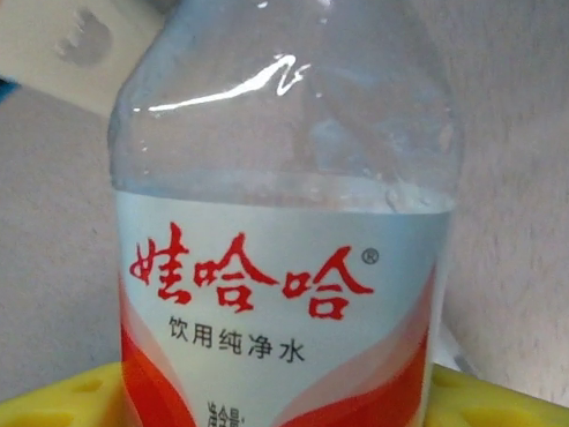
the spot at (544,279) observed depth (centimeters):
31.2
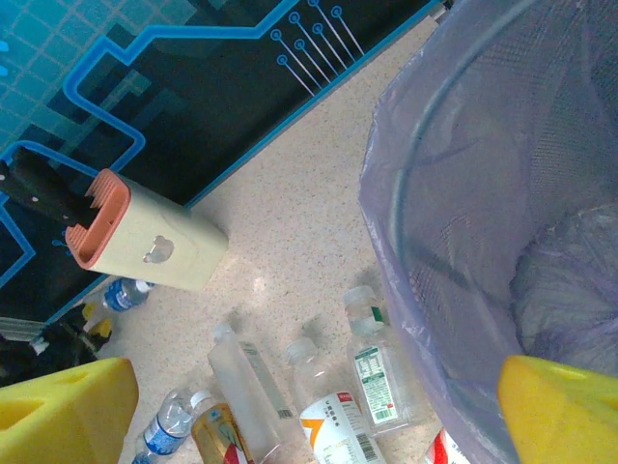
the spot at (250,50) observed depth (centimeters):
58.6
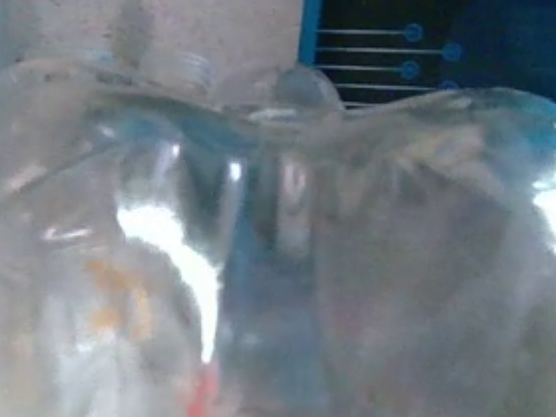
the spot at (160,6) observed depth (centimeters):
47.3
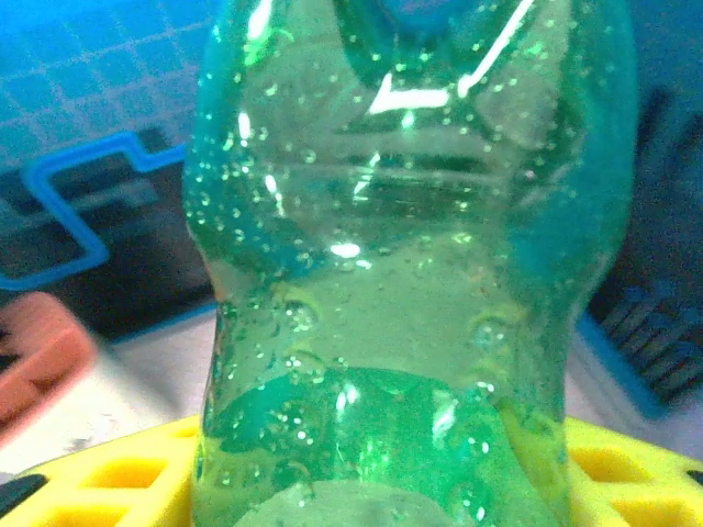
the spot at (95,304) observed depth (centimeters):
58.2
